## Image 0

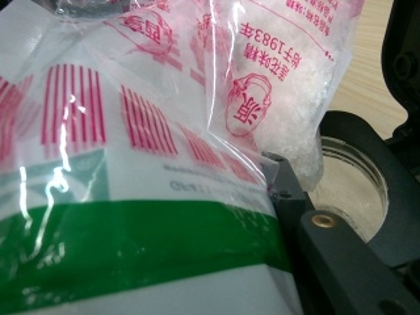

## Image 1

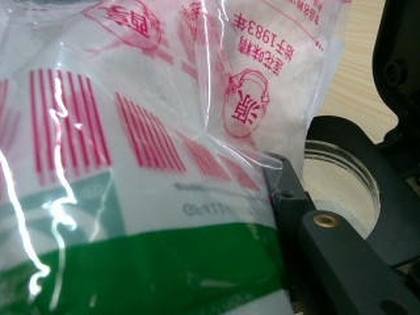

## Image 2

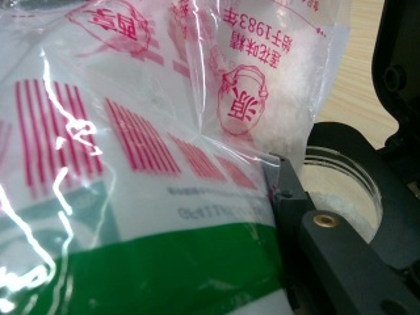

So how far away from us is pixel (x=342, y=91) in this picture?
about 25.9 cm
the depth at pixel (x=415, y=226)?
about 8.5 cm
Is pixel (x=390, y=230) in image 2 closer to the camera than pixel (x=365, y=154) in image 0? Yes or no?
yes
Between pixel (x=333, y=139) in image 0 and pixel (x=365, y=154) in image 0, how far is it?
about 1.5 cm
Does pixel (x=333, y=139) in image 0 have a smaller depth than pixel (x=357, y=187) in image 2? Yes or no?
no
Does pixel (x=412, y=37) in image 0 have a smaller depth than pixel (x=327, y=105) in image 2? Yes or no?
yes
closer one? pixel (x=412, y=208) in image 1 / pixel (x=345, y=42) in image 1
pixel (x=412, y=208) in image 1
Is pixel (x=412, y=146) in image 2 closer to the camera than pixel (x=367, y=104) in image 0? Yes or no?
yes
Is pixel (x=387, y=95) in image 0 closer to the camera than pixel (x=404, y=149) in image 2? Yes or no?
no
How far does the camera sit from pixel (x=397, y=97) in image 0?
about 11.2 cm
